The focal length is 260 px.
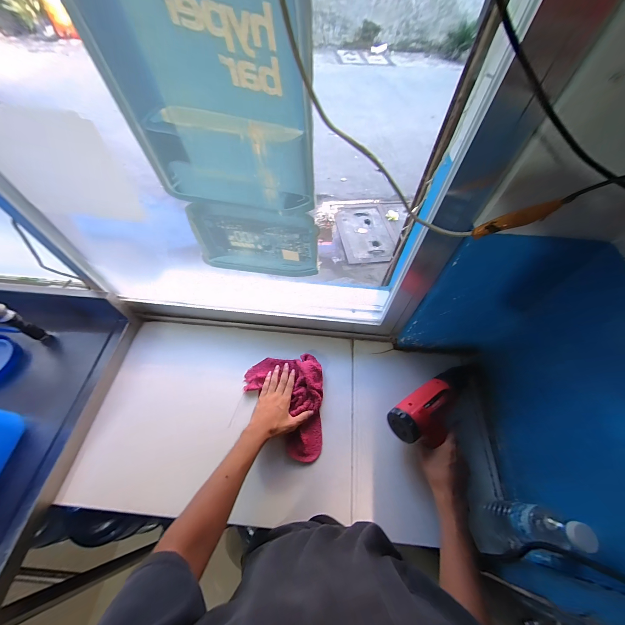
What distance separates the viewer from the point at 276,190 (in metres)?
0.392

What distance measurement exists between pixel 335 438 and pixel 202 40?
2.153 ft

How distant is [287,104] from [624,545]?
2.221 feet

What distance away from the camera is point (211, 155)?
360mm

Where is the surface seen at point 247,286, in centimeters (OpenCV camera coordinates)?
(-21.8, -8.7, 89.1)

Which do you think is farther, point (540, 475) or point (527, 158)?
point (540, 475)

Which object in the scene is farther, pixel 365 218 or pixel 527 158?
pixel 365 218

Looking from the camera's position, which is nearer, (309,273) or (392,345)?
(309,273)

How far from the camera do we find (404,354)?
0.708 m

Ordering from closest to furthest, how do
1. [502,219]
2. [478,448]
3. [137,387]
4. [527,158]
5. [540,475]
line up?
[527,158], [502,219], [540,475], [478,448], [137,387]

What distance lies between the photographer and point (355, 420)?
603 mm

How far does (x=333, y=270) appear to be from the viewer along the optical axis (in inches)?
82.04

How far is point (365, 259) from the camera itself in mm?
2135

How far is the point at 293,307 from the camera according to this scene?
0.865 m

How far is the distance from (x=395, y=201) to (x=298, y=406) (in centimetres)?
241.9

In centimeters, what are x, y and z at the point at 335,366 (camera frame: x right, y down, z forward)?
(5.9, 13.7, 67.3)

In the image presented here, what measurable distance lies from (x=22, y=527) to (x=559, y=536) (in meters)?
0.859

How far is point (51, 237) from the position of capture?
0.518m

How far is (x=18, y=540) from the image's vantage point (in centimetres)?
45.7

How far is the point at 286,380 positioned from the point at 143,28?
0.589 m

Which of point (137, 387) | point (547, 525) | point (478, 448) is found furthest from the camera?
point (137, 387)

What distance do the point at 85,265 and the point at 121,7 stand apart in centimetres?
50.2

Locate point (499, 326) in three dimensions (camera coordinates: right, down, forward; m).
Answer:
(0.403, 0.031, 0.569)
